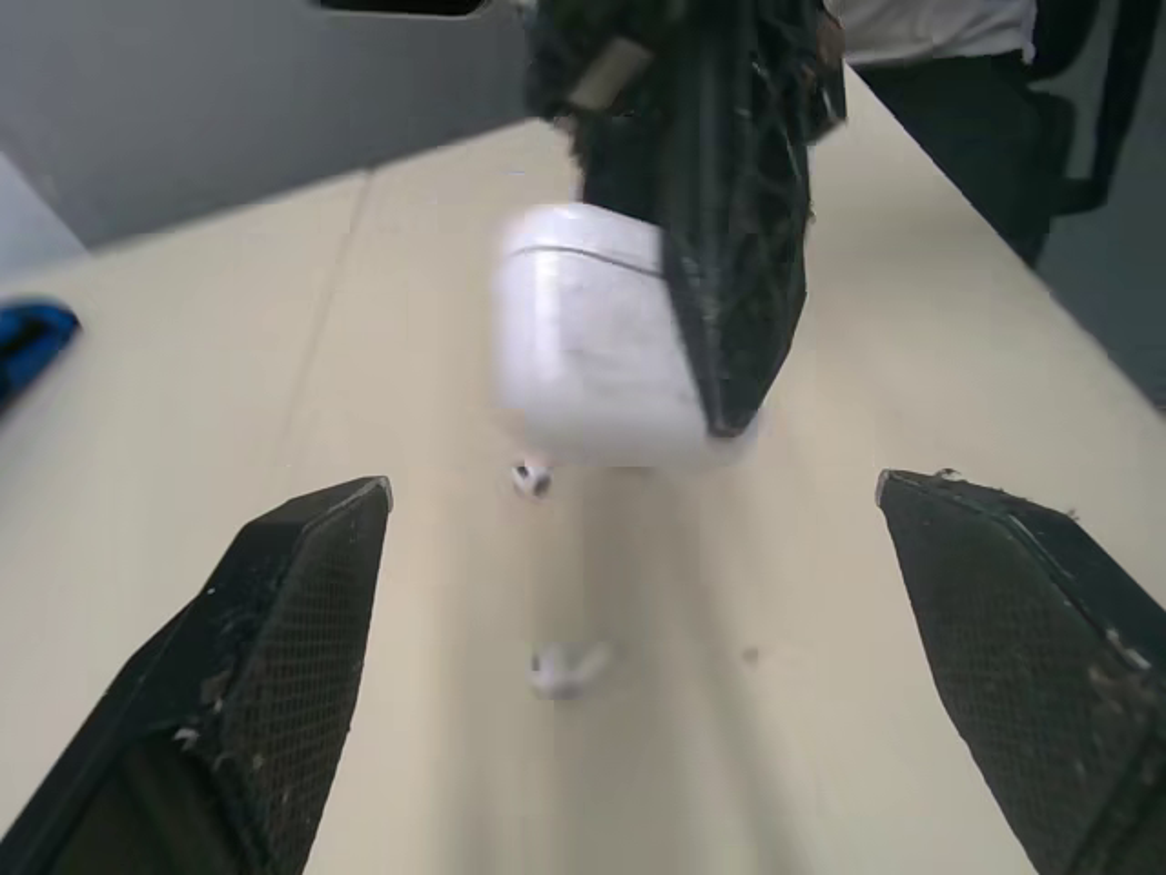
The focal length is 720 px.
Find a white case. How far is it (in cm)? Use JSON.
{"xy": [594, 358], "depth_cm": 10.6}
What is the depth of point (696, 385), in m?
0.110
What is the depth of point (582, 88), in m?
0.129
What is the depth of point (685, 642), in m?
0.247
